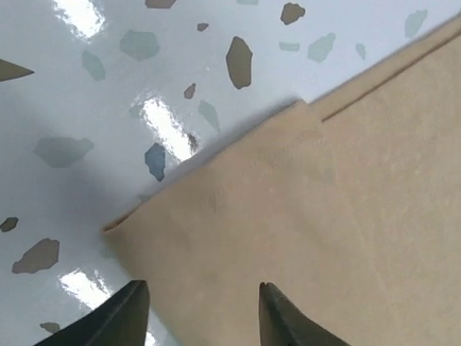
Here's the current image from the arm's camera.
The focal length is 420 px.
At what distance from the camera does the cloth located at column 400, row 213 appear?

about 9.4 inches

In the left-right direction, how far is the cloth located at column 400, row 213 from the fingers?

right: 4.4 inches

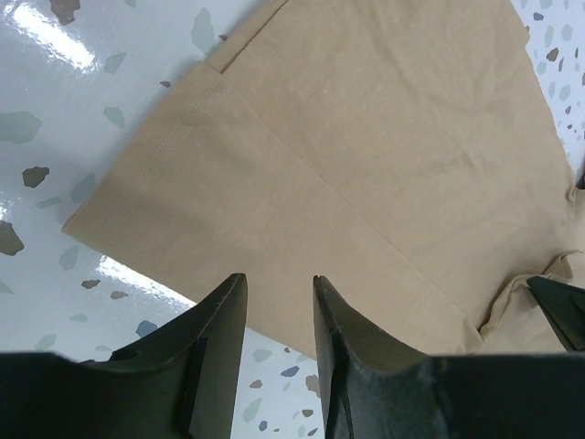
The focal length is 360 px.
At what distance from the camera does the tan cloth located at column 366, row 144 appear?

about 10.4 inches

In the left-right direction, how far is the tan cloth located at column 366, row 144 from the fingers?

right: 2.4 inches

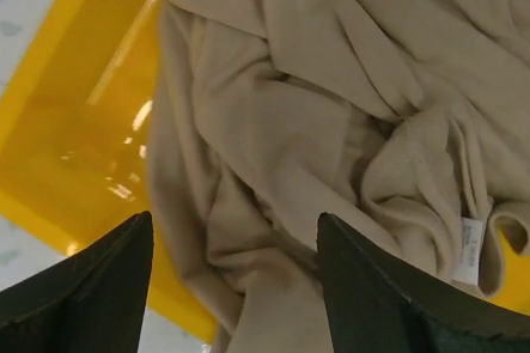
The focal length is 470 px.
At what distance from the camera does the tan cloth located at column 387, row 43 appear?

about 8.3 inches

In the left-right direction, how far is the tan cloth located at column 387, row 43 from the fingers?

right: 2.7 inches

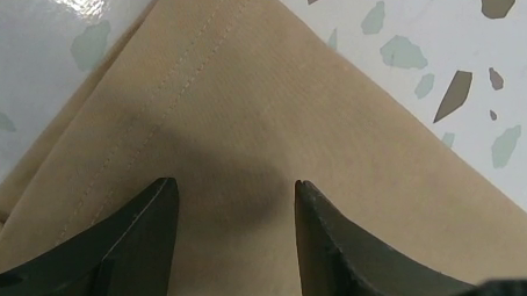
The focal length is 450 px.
At what distance from the camera does the cloth located at column 222, row 98 appear?

about 6.1 inches

